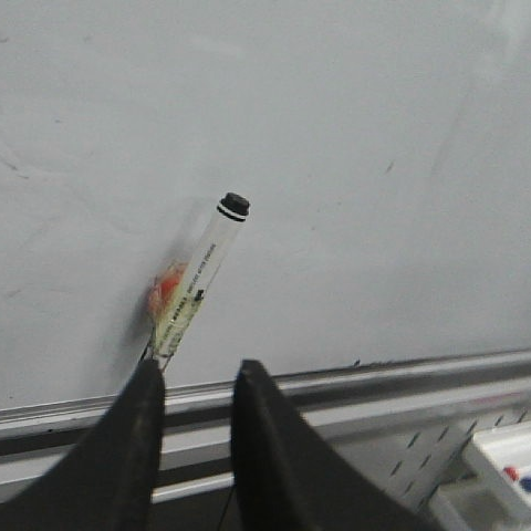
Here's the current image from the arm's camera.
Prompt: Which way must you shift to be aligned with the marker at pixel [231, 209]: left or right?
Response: right

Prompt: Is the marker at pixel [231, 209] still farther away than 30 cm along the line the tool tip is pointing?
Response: No

